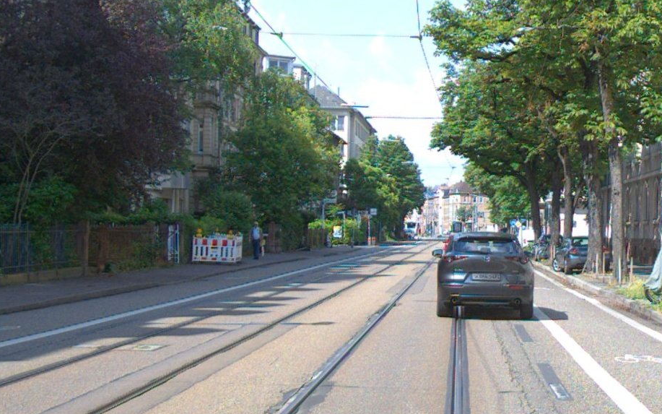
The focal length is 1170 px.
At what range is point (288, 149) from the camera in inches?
2920

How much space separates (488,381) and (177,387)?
10.5 feet

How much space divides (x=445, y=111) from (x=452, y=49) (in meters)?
17.3

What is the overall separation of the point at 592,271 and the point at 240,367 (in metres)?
28.6

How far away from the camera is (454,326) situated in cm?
1938

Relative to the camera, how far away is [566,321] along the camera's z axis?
67.5 ft

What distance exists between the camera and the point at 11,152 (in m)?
36.1

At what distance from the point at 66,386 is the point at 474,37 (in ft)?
99.0

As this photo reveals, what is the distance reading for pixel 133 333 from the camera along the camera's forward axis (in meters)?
17.8

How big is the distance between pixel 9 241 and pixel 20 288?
2.01 meters

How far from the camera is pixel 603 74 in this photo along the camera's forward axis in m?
35.2

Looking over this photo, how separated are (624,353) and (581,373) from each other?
2.64 meters

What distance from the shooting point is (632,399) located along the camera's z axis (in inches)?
426

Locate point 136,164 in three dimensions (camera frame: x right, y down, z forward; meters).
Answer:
(-5.25, -1.10, 32.84)

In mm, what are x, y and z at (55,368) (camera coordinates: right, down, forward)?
(-3004, 1696, 13279)

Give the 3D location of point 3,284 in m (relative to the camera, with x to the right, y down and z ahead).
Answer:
(-7.79, 1.78, 29.18)

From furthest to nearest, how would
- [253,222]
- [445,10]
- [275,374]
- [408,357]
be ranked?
[253,222]
[445,10]
[408,357]
[275,374]

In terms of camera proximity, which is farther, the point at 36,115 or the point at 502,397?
the point at 36,115

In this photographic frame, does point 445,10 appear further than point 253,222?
No

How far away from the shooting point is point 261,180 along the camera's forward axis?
72546mm

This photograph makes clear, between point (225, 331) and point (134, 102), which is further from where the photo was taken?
point (134, 102)

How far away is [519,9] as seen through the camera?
3506cm

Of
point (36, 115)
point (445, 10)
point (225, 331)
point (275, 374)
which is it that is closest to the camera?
point (275, 374)
